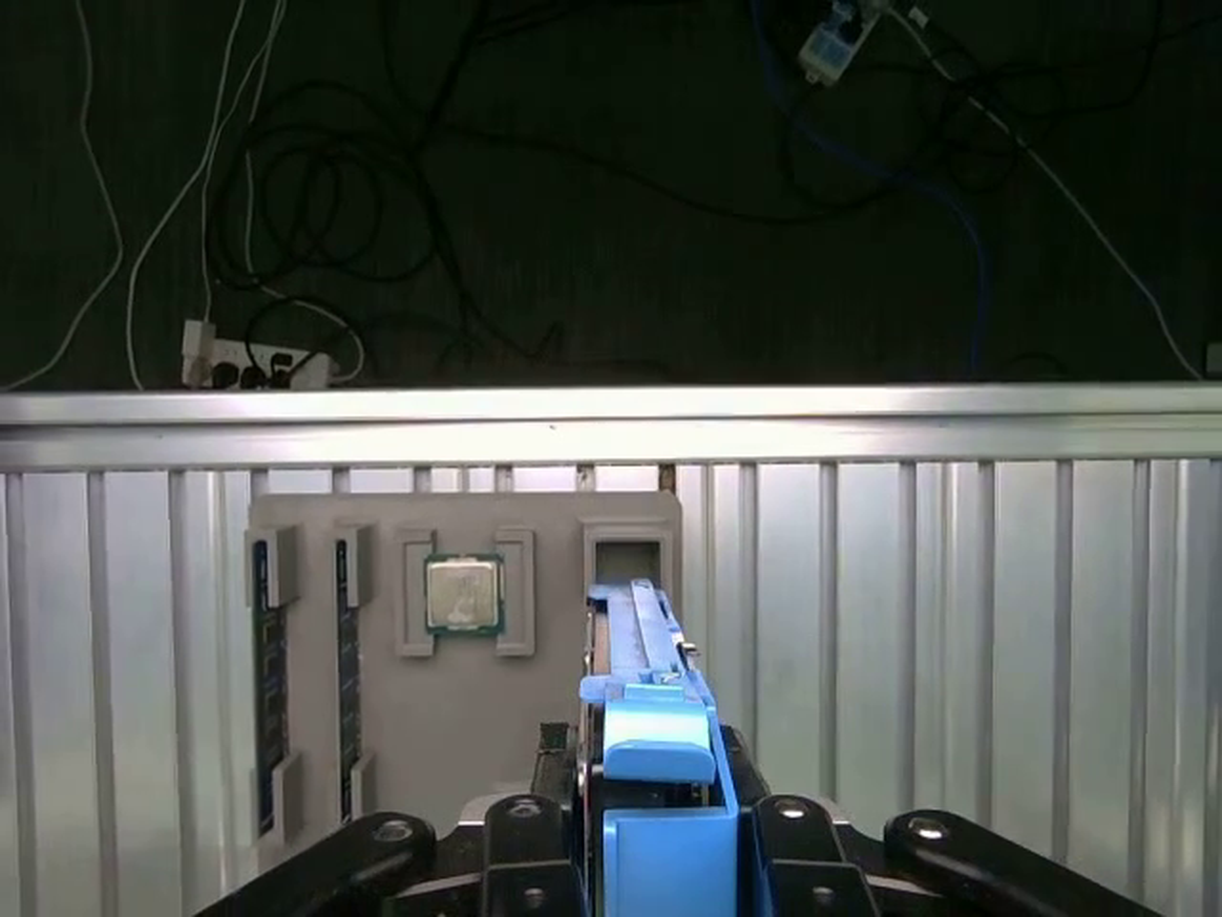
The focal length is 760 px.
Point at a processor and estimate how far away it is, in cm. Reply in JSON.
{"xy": [463, 595], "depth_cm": 35.2}
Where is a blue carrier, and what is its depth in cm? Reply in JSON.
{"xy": [659, 755], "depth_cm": 12.4}
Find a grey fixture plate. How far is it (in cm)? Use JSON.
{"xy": [554, 526], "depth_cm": 36.3}
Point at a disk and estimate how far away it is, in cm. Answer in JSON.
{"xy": [644, 640], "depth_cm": 18.3}
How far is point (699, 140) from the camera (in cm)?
119.8
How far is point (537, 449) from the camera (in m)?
0.37
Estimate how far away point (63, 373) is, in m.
1.19
